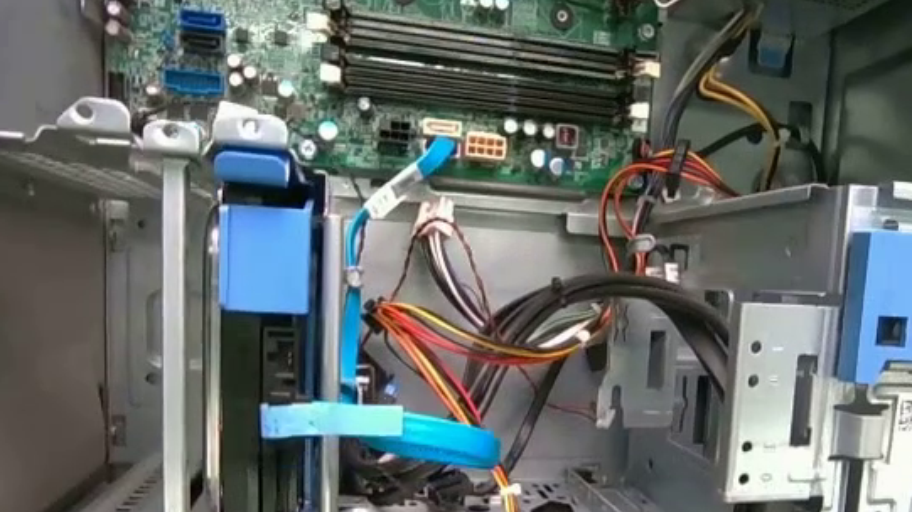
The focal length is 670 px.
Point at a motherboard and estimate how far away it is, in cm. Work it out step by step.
Location: (383, 48)
Opposite edges: (105, 44), (656, 70)
Apparent span = √((656 - 105)² + (70 - 44)²) = 552 px
Physical span ≈ 24.0 cm
Distance = focal length × physical span / apparent span = 670 × 24.0 / 552 = 29.1 cm
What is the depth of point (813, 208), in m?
0.21
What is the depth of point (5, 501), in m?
0.20
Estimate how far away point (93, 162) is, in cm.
18.4
